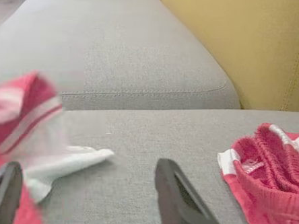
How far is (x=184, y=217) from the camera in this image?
0.08 metres

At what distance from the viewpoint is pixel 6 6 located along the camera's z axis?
2.98 meters

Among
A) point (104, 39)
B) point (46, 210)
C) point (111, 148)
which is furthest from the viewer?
point (104, 39)

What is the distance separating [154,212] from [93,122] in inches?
6.58

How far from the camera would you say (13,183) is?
0.09m

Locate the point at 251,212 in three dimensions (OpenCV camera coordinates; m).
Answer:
(0.075, 0.076, 0.260)

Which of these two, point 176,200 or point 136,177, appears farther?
point 136,177

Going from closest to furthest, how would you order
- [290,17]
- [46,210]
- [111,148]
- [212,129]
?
[46,210], [111,148], [212,129], [290,17]

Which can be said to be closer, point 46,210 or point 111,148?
point 46,210

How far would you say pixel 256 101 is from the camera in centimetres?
64.9

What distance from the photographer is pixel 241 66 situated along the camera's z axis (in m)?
0.70

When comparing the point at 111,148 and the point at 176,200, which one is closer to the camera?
the point at 176,200

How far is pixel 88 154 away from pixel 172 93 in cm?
31.5

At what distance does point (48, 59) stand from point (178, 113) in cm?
31.6

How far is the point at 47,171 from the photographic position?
27.1 centimetres

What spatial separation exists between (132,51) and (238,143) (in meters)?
0.42

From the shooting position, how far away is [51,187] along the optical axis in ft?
0.88

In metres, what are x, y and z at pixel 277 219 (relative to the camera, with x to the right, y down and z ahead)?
(0.081, 0.070, 0.226)

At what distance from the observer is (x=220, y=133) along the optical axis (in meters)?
0.40

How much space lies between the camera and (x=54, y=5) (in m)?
1.06

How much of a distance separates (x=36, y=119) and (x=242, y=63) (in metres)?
0.51

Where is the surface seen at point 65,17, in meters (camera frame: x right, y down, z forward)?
(-0.227, -0.256, 0.899)

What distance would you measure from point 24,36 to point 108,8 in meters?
0.34
